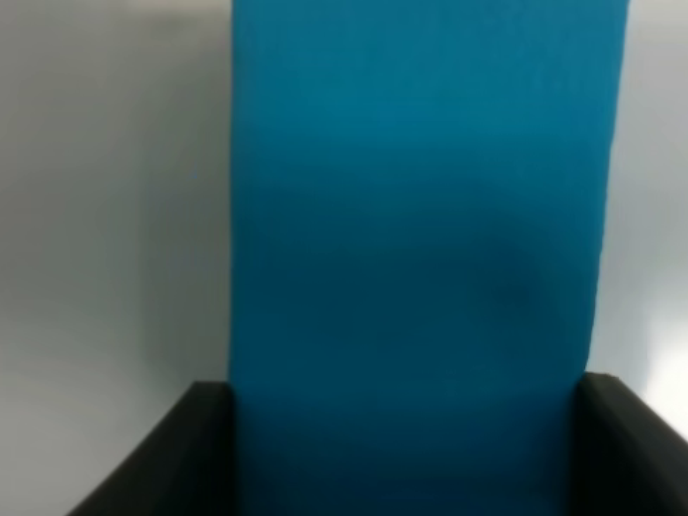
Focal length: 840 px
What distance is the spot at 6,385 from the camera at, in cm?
approx. 18.2 cm
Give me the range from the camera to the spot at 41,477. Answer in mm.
approx. 184 mm
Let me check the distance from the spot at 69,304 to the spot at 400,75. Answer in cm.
approx. 10.5 cm
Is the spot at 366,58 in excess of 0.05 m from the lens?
yep
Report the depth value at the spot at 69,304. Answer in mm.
approx. 179 mm
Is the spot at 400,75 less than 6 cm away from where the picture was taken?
nope
